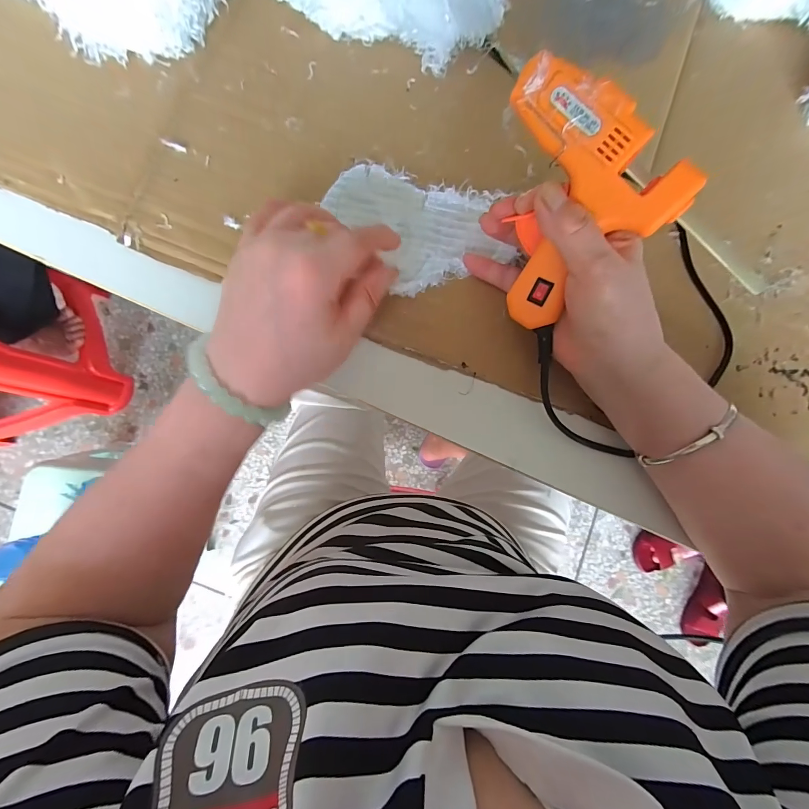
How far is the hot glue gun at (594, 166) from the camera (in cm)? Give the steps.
Endpoints: (547, 51), (547, 326)
Actual size ≈ 16.7 cm
Size in pixels = 326 − 51 = 275 px
Focal length ≈ 370 px
Depth = focal length × actual size / size in pixels = 370 × 16.7 / 275 = 22.5 cm
